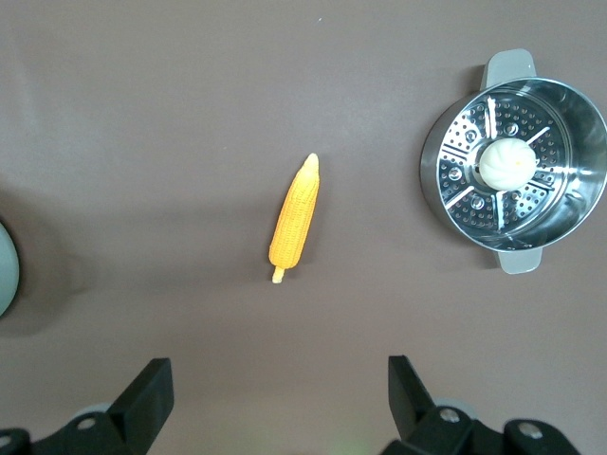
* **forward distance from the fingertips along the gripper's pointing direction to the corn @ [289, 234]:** 39.7 centimetres
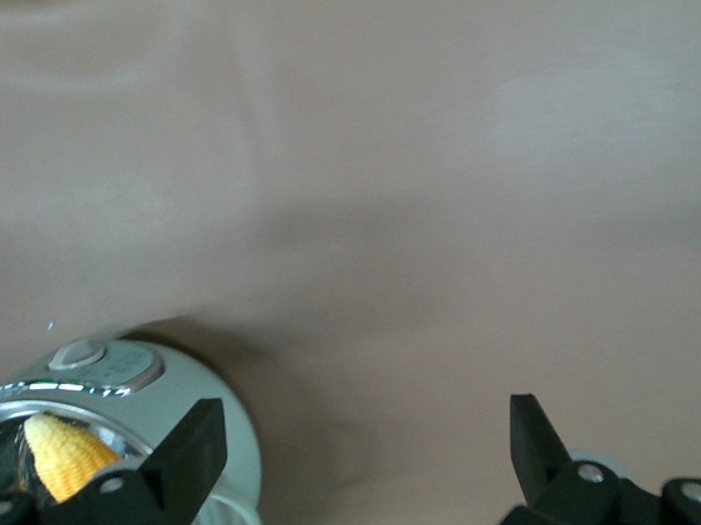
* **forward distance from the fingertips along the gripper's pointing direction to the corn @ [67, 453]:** 17.6 centimetres
